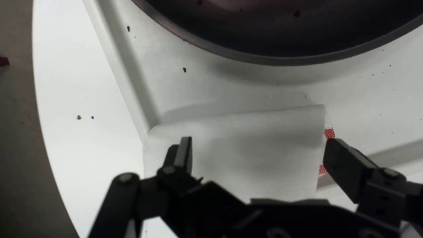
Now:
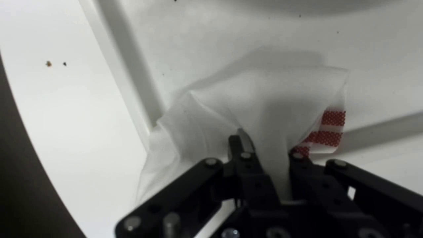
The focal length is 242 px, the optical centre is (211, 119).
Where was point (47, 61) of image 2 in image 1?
[78, 115]
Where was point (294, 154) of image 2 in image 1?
on the gripper
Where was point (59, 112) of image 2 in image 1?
[84, 156]
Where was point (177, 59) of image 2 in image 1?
[186, 114]
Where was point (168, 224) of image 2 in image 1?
on the gripper
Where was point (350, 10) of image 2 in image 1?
[314, 81]
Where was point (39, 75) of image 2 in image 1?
[69, 126]
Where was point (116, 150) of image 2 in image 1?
hidden
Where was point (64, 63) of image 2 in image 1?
[92, 117]
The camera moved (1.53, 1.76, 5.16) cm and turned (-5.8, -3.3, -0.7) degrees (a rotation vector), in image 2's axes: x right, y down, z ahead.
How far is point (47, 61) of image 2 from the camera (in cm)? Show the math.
Same point in image 1: (78, 115)
Lens distortion: small
Corrected for the turn = (78, 115) rotated by (5.8, 3.3, 0.7) degrees = (95, 89)
Parallax in x = 95 - 47 = 48 px
Pixels from centre = 95 - 211 = -116 px
Depth = (focal length · move right - pixels from centre · move ahead) / parallax = (242 · 1.53 - (-116) · 5.16) / 48 = (370.26 - (-598.56)) / 48 = 968.82 / 48 = 20.2 cm
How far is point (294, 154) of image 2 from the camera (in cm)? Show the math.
Same point in image 1: it moves with the camera, so can't triangulate
Depth ≈ 13.2 cm
